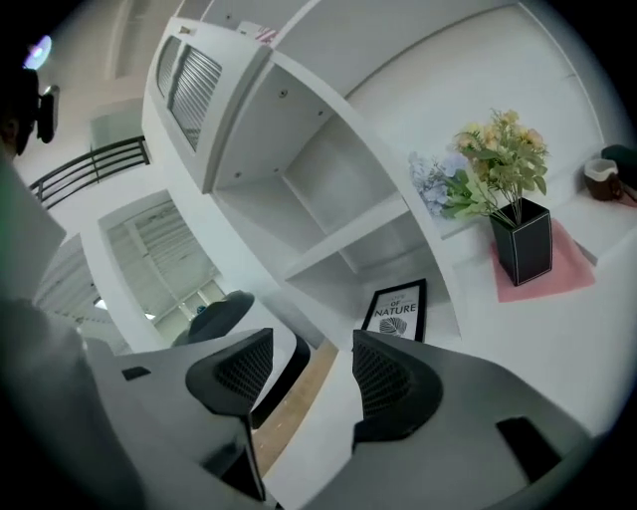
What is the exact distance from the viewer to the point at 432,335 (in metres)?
0.225

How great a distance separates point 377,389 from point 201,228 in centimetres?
141.7

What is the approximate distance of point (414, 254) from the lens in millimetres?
383

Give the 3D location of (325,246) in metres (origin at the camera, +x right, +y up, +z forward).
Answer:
(0.013, 0.012, 0.232)

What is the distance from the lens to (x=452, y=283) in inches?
6.02

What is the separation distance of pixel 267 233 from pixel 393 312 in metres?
0.354

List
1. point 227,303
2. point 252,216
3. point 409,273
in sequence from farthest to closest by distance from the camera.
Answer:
point 227,303 → point 409,273 → point 252,216

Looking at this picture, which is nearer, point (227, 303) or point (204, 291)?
point (227, 303)

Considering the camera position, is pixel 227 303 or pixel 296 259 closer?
pixel 296 259

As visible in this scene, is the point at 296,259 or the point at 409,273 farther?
the point at 409,273

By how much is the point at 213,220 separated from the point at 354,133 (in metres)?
0.983

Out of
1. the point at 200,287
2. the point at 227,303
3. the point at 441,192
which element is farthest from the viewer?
the point at 200,287

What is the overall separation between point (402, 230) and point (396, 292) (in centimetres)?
17.1

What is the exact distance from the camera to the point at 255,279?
94.7cm

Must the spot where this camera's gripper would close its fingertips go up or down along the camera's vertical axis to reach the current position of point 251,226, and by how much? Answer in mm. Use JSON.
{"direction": "up", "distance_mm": 114}

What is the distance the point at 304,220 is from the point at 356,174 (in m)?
0.194

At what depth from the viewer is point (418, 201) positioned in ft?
0.440

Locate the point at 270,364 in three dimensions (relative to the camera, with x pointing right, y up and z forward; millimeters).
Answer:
(-33, -76, 88)

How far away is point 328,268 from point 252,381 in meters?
0.365

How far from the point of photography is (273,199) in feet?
1.261

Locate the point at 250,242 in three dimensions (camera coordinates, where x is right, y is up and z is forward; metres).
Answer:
(-0.143, 0.025, 0.303)

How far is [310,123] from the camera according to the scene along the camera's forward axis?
0.921 ft

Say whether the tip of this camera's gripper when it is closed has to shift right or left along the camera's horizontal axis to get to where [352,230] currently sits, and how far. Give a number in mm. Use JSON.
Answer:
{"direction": "right", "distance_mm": 54}

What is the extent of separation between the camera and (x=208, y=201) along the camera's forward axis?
812 mm

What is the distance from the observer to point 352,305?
16.93 inches

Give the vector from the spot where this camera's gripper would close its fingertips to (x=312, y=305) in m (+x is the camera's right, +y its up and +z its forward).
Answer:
(-0.006, -0.064, 0.229)

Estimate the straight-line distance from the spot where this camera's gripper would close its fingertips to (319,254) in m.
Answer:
0.145
